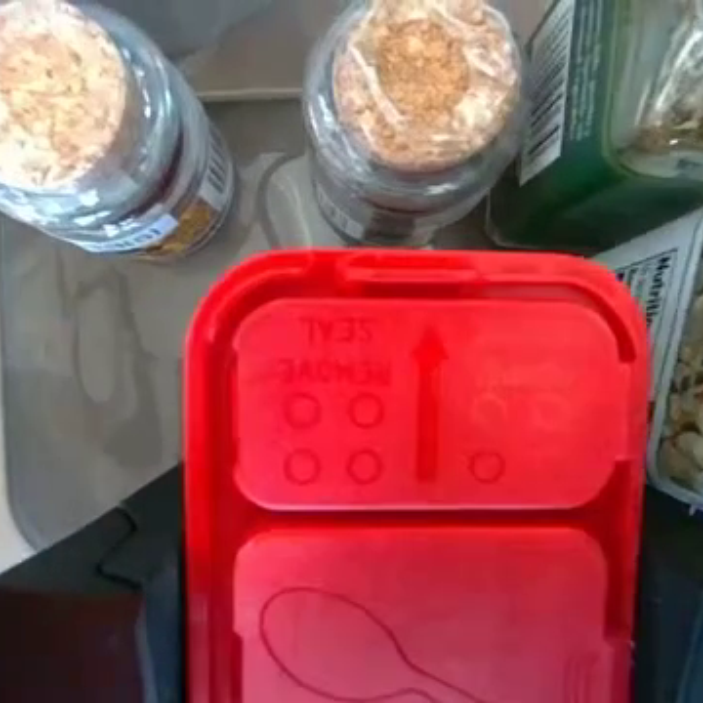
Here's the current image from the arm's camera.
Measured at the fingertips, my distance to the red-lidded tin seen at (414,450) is 4.5 centimeters.
